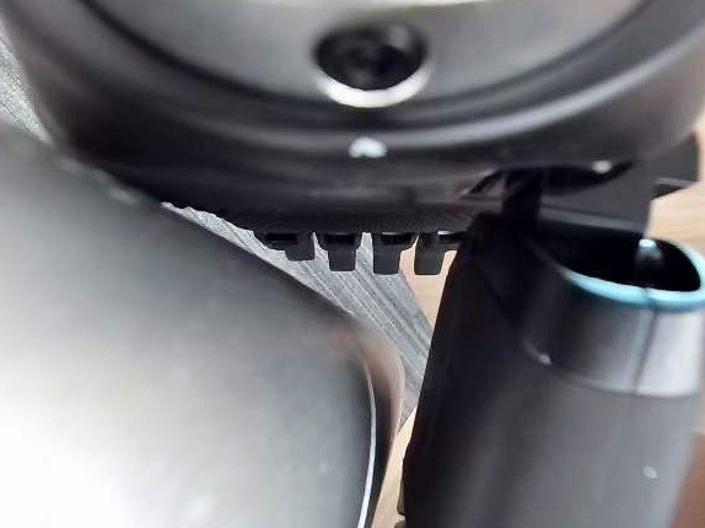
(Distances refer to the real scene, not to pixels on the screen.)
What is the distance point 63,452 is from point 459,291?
56 mm

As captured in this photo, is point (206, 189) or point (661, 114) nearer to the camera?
point (661, 114)

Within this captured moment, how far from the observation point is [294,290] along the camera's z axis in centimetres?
7.2

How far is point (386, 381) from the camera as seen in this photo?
0.075m

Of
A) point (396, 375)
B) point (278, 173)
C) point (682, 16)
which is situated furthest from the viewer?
point (396, 375)

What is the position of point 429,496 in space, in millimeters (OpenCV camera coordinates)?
(13, 41, 62)

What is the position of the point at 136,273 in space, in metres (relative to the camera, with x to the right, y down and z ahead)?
(-0.029, 0.001, 0.052)

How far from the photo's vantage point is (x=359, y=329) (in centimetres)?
8.3

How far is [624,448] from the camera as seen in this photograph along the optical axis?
0.043m

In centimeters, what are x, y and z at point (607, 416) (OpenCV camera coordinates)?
(3.1, 1.9, 4.3)

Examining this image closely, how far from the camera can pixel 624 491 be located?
45 mm

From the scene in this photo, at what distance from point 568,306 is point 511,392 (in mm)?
14

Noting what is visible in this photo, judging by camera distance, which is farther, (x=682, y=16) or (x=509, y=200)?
(x=509, y=200)

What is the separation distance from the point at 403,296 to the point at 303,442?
2.252 feet

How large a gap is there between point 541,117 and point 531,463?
0.045m

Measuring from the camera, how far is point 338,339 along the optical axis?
71 millimetres

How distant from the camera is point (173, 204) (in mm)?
73

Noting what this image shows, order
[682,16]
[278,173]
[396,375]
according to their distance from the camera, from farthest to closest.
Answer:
[396,375], [278,173], [682,16]

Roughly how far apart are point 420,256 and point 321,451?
73mm

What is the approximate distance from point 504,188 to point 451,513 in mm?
53

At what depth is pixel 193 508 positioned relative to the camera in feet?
0.145

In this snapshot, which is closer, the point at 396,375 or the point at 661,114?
the point at 661,114

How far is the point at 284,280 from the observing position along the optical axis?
7.2 centimetres
